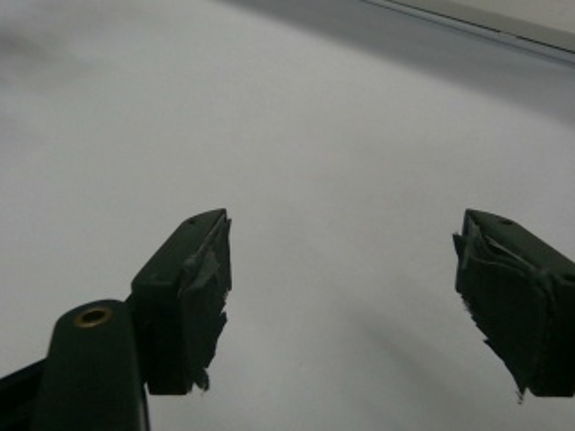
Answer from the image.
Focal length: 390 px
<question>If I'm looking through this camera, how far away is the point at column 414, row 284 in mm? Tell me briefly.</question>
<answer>Close to 153 millimetres.</answer>
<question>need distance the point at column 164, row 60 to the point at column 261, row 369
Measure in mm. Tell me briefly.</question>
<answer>roughly 222 millimetres</answer>
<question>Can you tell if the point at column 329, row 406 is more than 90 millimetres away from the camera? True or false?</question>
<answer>True</answer>
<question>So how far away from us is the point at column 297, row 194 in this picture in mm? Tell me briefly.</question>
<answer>Roughly 189 millimetres from the viewpoint.</answer>
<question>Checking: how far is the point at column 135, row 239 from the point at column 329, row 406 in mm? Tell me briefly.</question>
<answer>120 millimetres</answer>
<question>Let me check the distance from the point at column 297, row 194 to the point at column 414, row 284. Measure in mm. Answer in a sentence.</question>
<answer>I'd say 69 millimetres.</answer>
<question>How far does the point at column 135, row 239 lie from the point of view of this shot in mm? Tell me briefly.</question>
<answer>Estimated at 195 millimetres.</answer>
